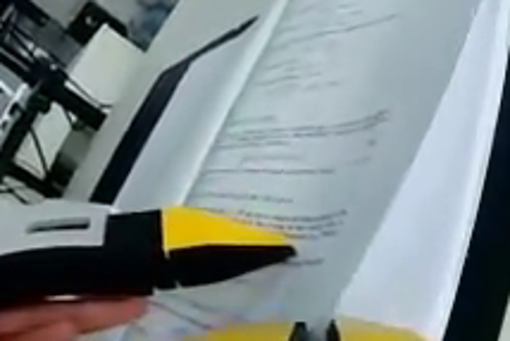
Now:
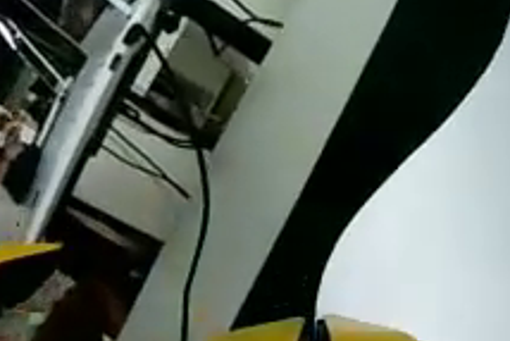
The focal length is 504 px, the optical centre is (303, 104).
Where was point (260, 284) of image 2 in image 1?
hidden
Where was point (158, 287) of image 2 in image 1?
hidden
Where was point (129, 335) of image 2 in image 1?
hidden
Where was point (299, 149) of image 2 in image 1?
[97, 171]
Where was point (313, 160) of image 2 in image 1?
[100, 175]
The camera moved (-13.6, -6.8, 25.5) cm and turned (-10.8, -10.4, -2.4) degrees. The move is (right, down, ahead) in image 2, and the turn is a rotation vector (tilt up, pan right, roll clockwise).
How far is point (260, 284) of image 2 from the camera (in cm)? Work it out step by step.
Match in image 1: hidden, so can't triangulate
Depth by eye ≈ 28.3 cm
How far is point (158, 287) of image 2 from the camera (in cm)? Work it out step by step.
Match in image 1: hidden, so can't triangulate
Depth by eye ≈ 40.5 cm
